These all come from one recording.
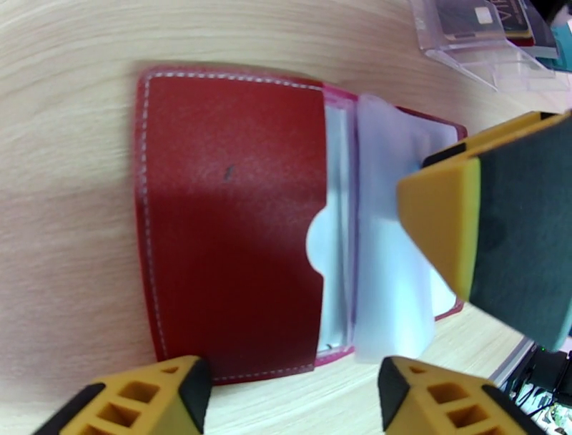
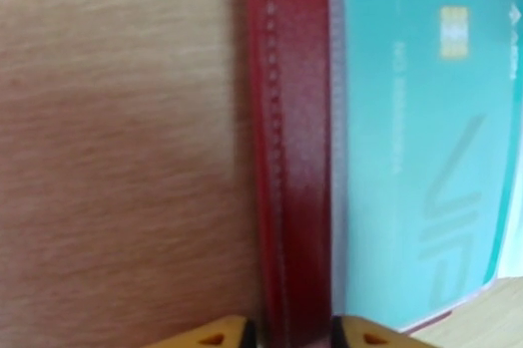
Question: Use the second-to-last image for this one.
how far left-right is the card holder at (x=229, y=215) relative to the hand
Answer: Left by 1.9 cm.

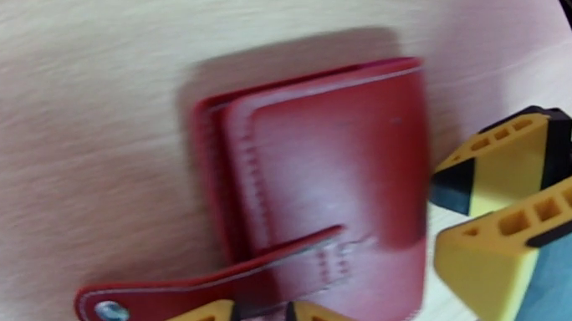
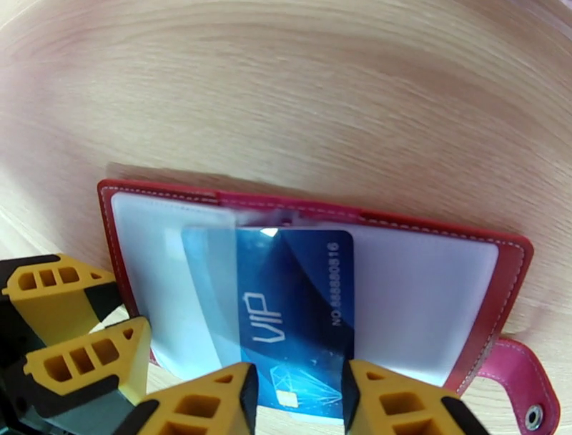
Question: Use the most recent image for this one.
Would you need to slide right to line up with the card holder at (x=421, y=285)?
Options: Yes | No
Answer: Yes

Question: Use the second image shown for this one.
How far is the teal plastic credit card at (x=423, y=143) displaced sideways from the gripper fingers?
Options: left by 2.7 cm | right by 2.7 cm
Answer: right by 2.7 cm

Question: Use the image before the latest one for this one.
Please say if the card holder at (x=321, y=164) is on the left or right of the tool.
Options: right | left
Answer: right

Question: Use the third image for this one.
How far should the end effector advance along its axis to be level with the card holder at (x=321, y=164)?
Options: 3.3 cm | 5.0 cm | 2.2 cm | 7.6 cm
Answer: 2.2 cm

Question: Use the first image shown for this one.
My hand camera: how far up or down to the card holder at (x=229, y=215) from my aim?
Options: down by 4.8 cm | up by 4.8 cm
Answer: up by 4.8 cm

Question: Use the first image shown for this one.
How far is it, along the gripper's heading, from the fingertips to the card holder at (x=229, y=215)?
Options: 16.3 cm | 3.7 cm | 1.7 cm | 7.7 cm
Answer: 1.7 cm

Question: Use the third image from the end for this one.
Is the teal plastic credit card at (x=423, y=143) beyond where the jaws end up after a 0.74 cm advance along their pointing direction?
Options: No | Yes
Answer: Yes

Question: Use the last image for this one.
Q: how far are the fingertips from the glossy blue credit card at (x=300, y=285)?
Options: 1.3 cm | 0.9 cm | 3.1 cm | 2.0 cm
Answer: 3.1 cm

